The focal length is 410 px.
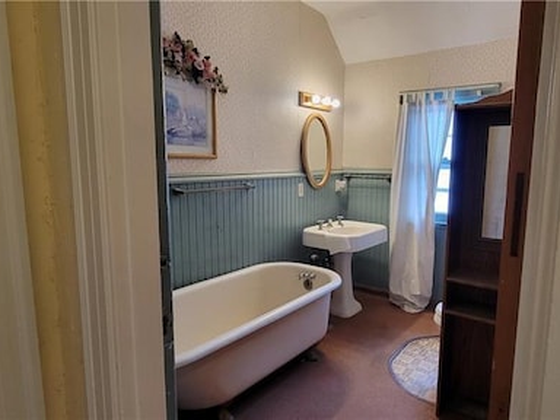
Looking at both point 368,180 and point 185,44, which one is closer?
point 185,44

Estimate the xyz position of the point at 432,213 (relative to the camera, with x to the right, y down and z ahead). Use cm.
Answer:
(128, 3, 328)

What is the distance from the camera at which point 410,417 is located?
203 cm

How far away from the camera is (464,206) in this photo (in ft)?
6.31

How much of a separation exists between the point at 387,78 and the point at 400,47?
10.9 inches

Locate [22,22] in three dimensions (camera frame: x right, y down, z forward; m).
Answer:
(-0.42, -0.31, 0.72)

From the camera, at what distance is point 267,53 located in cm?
296

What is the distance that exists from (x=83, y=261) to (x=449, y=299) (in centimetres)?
172

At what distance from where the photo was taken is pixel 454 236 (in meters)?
1.95

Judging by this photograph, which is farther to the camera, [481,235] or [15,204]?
[481,235]

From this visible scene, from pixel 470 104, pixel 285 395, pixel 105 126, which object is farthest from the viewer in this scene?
pixel 285 395

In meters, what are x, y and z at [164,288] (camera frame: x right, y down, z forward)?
(-0.25, 0.17, 0.93)

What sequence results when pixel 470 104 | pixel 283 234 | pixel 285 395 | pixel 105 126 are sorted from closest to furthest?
1. pixel 105 126
2. pixel 470 104
3. pixel 285 395
4. pixel 283 234

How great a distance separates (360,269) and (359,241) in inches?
31.6

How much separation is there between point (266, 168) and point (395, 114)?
1276mm

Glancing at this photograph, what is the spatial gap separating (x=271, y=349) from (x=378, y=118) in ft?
7.43

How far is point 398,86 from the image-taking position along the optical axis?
11.1ft

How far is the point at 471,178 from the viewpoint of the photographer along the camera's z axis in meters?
1.88

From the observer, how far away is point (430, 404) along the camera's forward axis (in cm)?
211

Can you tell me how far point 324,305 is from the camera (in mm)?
2542

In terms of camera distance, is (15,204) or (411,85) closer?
(15,204)

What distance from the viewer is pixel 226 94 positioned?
2738mm

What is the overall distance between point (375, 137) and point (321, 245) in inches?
44.9
